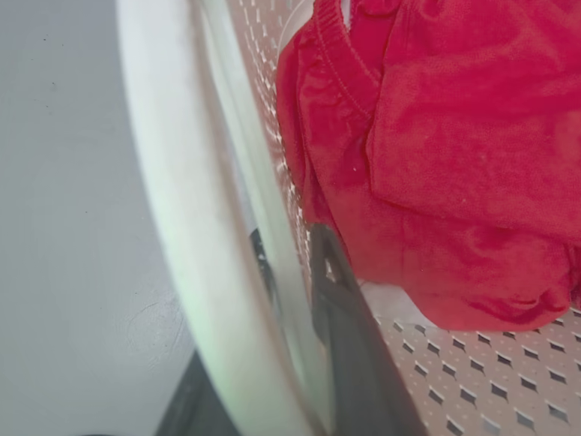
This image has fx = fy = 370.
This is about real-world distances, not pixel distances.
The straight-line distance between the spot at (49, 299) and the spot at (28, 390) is 8.7 cm.
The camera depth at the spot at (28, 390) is 32.8 cm.
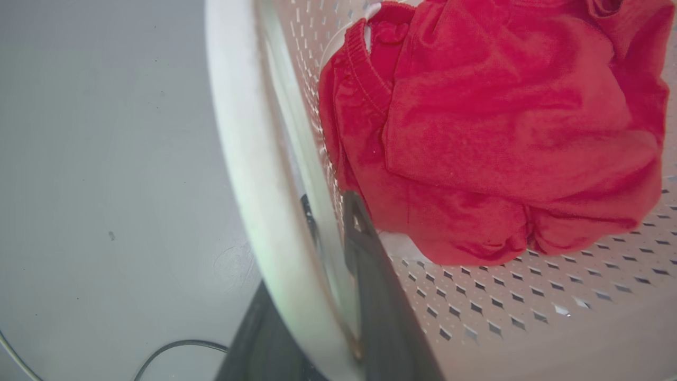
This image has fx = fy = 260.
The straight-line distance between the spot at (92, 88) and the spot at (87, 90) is 1.1 cm.
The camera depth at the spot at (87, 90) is 37.8 cm.
